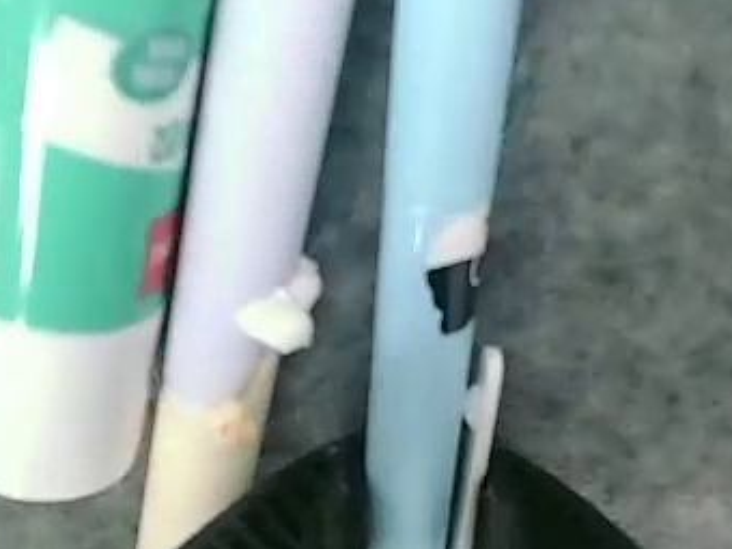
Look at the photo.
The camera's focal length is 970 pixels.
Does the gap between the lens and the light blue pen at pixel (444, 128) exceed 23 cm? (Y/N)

N

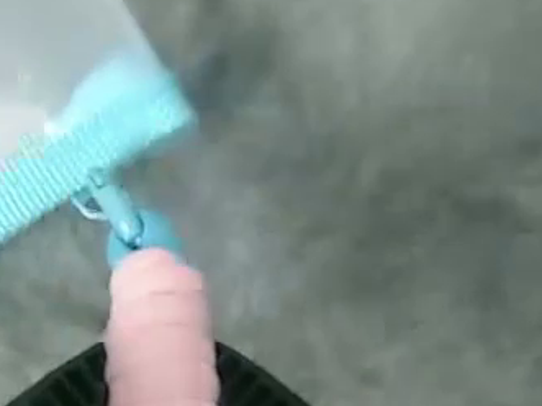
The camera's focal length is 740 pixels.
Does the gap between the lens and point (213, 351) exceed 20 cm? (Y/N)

N

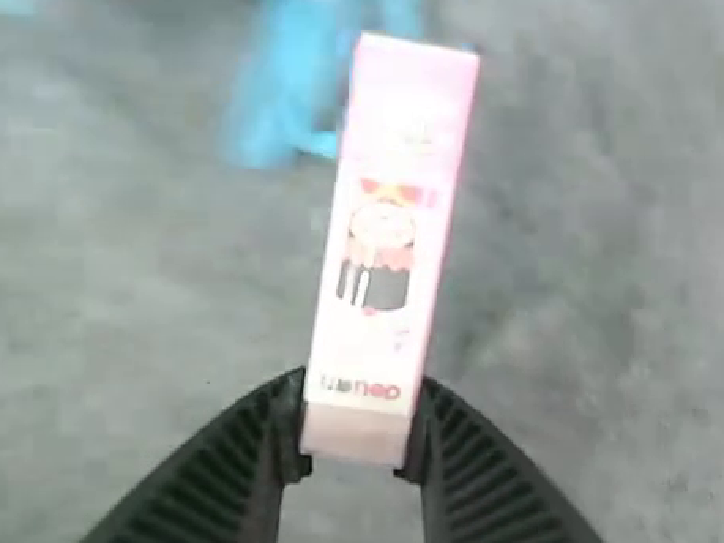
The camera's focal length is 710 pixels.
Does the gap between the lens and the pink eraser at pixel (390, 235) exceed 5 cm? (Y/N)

Y

